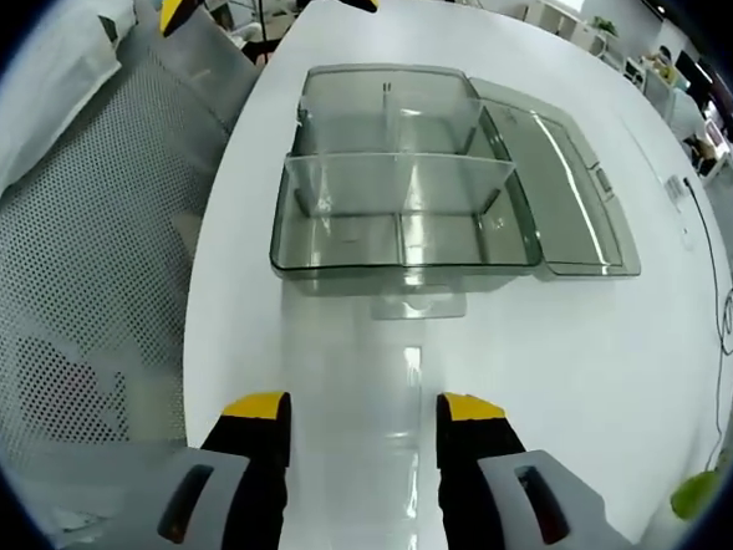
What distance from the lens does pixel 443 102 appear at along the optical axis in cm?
17.4

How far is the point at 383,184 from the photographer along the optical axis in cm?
13.4

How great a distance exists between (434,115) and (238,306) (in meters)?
0.208

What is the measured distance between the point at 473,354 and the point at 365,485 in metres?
0.094

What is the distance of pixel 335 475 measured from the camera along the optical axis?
0.110 m

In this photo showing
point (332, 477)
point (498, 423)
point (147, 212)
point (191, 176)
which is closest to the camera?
point (498, 423)

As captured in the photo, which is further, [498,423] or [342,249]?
[342,249]

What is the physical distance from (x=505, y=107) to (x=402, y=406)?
0.227 metres

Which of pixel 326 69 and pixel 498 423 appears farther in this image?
pixel 326 69

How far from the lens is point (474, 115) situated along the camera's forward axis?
136mm

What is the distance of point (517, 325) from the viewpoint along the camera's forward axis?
0.134 m

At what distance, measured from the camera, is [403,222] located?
0.508ft

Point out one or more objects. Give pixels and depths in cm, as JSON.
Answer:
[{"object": "box", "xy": [401, 240], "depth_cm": 15.0}]

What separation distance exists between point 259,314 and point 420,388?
0.318 ft

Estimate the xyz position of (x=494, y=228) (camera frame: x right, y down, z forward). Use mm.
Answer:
(74, -27, 137)

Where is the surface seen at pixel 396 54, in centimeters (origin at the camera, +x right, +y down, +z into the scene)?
(3.7, -27.0, 23.6)

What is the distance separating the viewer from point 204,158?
7.38 inches

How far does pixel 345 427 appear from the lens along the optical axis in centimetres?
12.0
